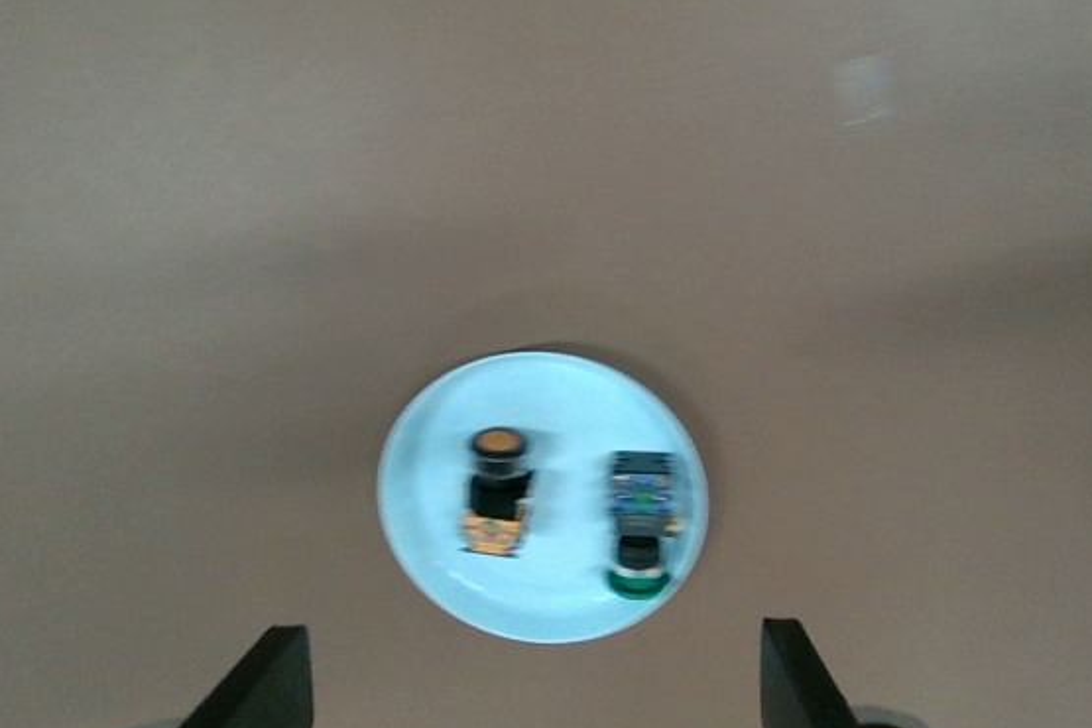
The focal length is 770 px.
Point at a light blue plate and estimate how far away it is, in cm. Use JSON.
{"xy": [579, 410], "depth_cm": 43.2}
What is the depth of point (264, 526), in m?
0.473
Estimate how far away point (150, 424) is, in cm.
45.7
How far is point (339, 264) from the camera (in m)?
0.419
